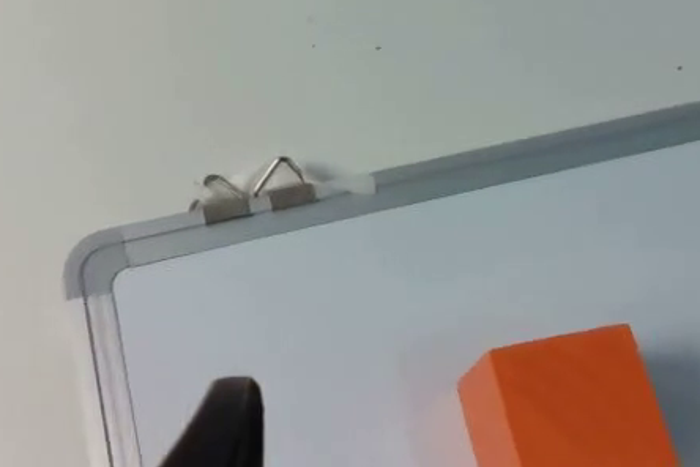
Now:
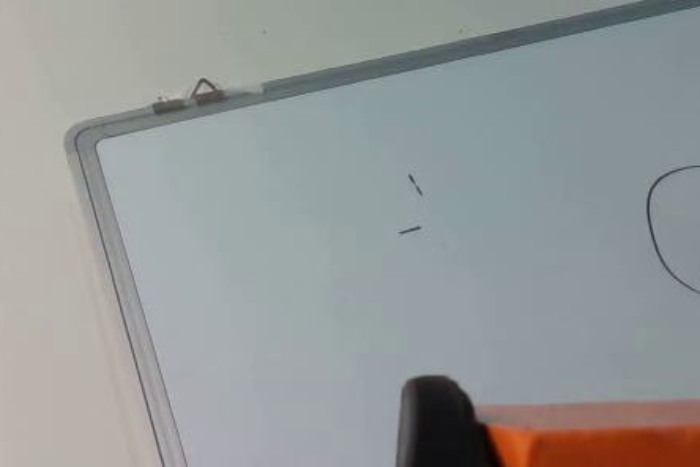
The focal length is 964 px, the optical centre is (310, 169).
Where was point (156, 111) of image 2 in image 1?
[208, 220]
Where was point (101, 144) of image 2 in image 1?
[121, 279]
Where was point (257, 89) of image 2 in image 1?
[366, 184]
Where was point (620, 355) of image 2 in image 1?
out of view
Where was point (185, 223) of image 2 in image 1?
hidden
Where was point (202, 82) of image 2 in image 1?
[282, 164]
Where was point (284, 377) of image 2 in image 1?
out of view
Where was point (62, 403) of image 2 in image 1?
out of view
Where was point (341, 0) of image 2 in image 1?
out of view
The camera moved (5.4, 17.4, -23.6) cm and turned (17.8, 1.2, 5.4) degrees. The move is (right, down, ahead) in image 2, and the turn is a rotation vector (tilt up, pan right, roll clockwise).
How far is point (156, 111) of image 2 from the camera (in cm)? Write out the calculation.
In image 1: (208, 220)
Lens distortion: small
With the camera's turn undone = (208, 220) rotated by (-17.8, -1.2, -5.4) degrees = (200, 547)
Shift in y = 547 - 111 = 436 px
Pixels from centre = 547 - 169 = 378 px
Depth = (focal length * move down - pixels from centre * move ahead) / shift = (964 * 17.4 - 378 * (-23.6)) / 436 = (16773.6 - (-8920.8)) / 436 = 25694.4 / 436 = 58.9 cm
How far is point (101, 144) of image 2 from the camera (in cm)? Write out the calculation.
In image 1: (121, 279)
Lens distortion: small
With the camera's turn undone = (121, 279) rotated by (-17.8, -1.2, -5.4) degrees = (109, 626)
Shift in y = 626 - 144 = 482 px
Pixels from centre = 626 - 169 = 457 px
Depth = (focal length * move down - pixels from centre * move ahead) / shift = (964 * 17.4 - 457 * (-23.6)) / 482 = (16773.6 - (-10785.2)) / 482 = 27558.8 / 482 = 57.2 cm
